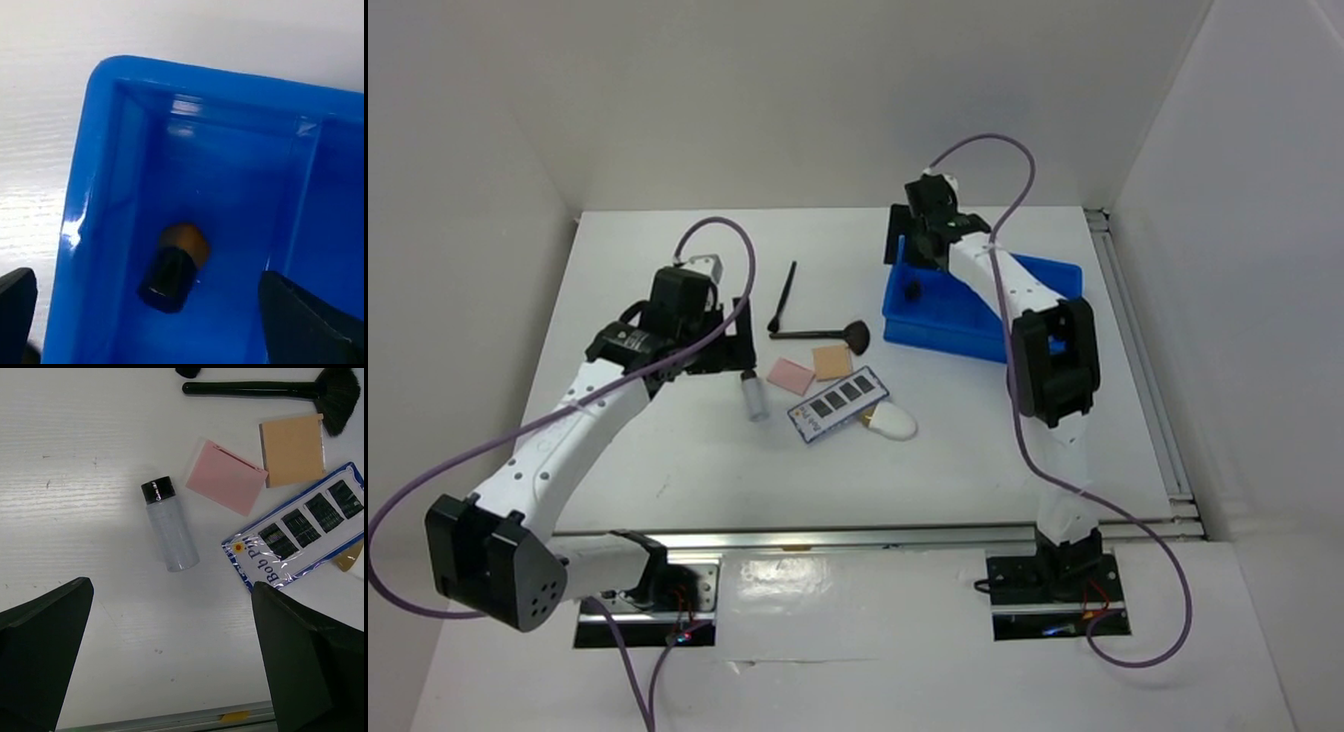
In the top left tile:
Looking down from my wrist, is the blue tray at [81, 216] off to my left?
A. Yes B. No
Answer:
A.
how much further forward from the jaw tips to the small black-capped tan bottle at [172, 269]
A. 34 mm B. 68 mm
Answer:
A.
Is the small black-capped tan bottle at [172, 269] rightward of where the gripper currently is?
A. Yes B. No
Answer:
A.
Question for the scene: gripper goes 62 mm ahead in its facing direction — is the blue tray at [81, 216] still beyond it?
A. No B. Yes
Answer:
A.
